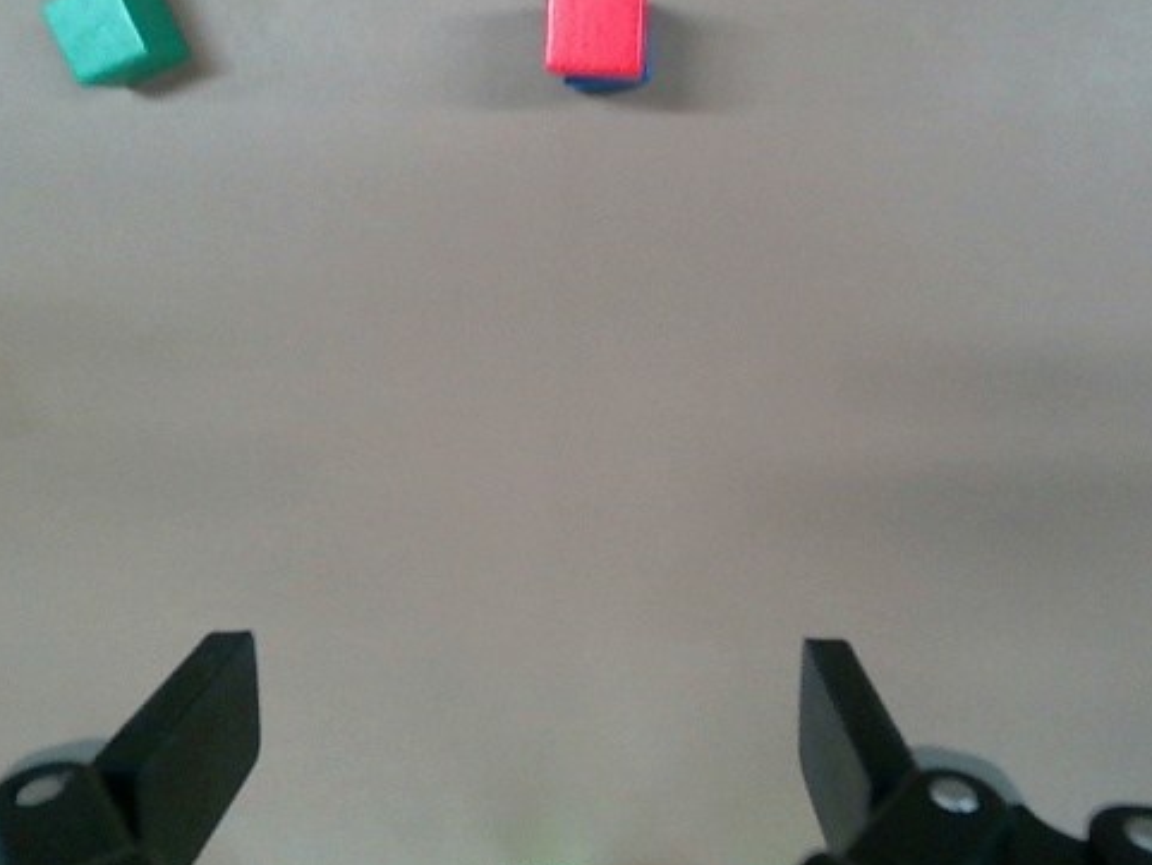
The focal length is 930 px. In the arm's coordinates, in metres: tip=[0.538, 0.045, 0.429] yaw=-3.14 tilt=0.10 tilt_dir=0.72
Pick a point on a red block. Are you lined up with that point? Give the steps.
Red block: pixel (595, 20)
Going straight down, the gripper lands at: (625, 297)
Offset right in the picture ≈ -0.011 m
Offset up in the picture ≈ 0.154 m
Picture right, in the arm's axes = (cos(yaw), sin(yaw)) = (cos(-3.14), sin(-3.14)) = (-1.000, -0.002)
Picture up, in the arm's axes = (-sin(yaw), cos(yaw)) = (0.002, -1.000)
Move = offset right * picture right + offset up * picture up = -0.011 * (-1.000, -0.002) + 0.154 * (0.002, -1.000) = (0.011, -0.154) m
Target = tip + move = (0.538, 0.045) + (0.011, -0.154) = (0.549, -0.109) m
Distance to move = sqrt(0.011^2 + (-0.154)^2) = 0.154 m
Lined up (within 0.02 m)? 0.154 >= 0.02, so no
